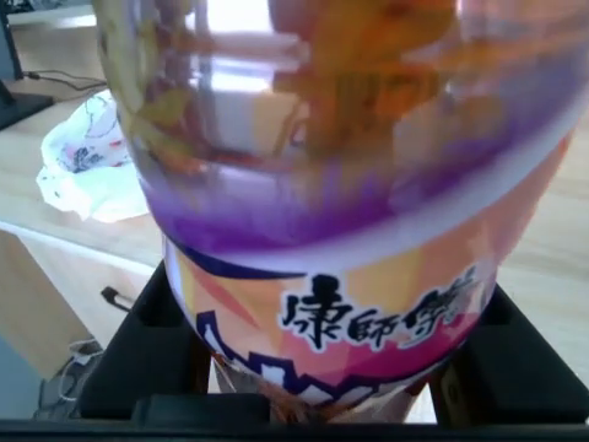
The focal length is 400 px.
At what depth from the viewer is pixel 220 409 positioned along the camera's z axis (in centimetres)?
6.2

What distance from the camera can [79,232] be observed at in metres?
0.514

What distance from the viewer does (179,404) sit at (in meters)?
0.062

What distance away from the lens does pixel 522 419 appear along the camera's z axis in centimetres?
6.7

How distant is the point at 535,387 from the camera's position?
70 mm

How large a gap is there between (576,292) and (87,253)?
0.508 metres

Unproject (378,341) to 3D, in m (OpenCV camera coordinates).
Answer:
(0.013, 0.020, 0.065)

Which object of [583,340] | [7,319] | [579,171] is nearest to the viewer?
[583,340]

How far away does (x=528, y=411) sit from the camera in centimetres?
6.7

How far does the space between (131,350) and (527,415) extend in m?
0.071

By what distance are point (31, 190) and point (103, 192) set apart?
0.282m

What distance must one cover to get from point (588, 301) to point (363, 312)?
1.125 feet

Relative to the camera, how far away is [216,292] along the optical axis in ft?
0.217

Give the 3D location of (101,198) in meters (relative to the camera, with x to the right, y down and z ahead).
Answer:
(-0.219, -0.026, 0.444)

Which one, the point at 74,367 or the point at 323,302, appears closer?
the point at 323,302

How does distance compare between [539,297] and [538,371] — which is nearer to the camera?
[538,371]

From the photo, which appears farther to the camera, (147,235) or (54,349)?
(54,349)

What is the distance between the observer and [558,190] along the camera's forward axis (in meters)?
0.426

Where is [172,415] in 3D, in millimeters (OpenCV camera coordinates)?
(-19, 30, 60)

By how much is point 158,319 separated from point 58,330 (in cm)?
166.1

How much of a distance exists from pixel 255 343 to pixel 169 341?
0.069ft

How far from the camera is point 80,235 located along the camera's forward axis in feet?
1.668

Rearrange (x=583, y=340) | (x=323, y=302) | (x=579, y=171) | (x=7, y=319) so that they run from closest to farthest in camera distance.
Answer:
(x=323, y=302), (x=583, y=340), (x=579, y=171), (x=7, y=319)
